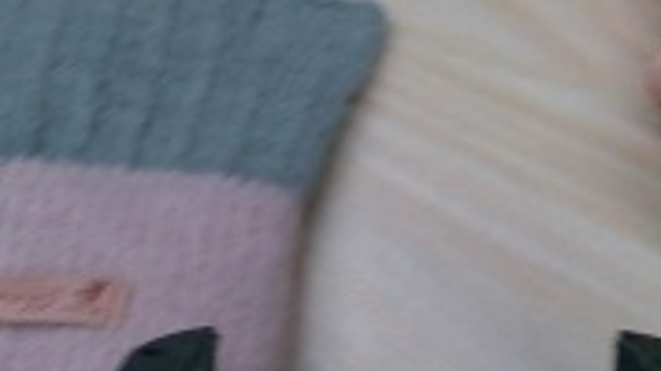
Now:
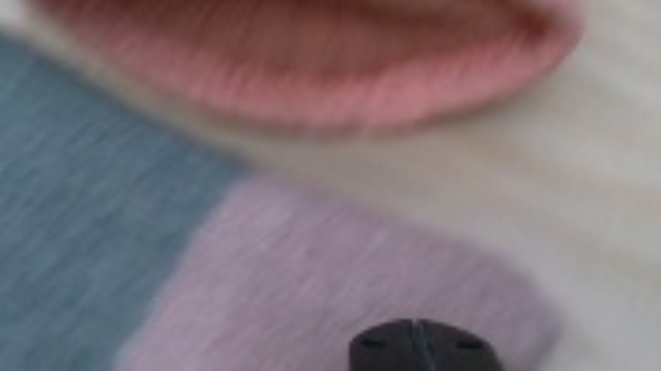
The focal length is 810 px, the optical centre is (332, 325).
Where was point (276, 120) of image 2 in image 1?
out of view
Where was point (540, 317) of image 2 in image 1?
out of view
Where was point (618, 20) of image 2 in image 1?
out of view
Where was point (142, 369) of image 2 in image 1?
out of view
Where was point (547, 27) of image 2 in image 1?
out of view
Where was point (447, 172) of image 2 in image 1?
out of view
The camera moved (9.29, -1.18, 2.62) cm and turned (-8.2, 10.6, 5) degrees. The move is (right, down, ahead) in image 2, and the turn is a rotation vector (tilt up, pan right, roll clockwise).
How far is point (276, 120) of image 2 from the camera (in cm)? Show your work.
Same point in image 1: out of view, so can't triangulate
Estimated depth ~ 14.7 cm
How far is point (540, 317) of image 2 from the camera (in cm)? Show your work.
Same point in image 1: out of view, so can't triangulate
Estimated depth ~ 13.7 cm
